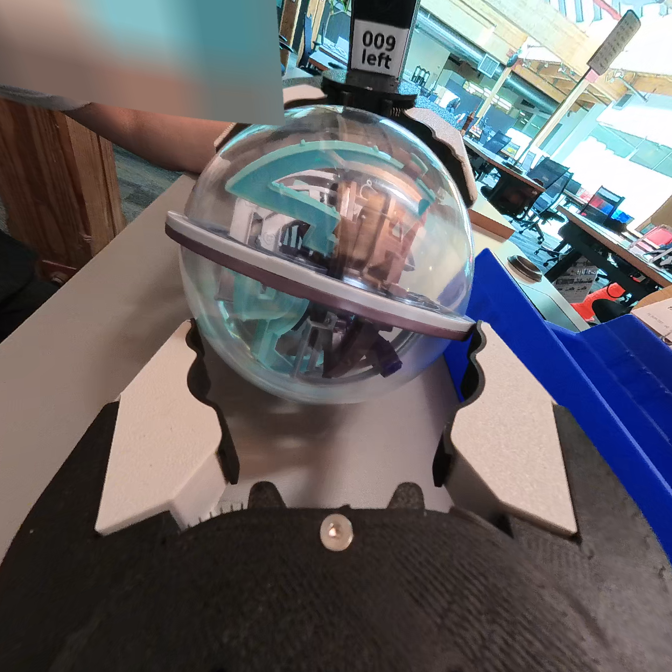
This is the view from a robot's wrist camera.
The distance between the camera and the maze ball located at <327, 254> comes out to 4.0 in.
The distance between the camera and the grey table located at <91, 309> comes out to 7.1 in.
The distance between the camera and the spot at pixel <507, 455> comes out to 2.6 in.
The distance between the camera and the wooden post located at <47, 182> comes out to 24.9 in.
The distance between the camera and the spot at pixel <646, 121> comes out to 180.6 in.
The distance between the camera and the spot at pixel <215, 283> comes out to 4.2 in.
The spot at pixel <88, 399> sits 5.8 in from the camera.
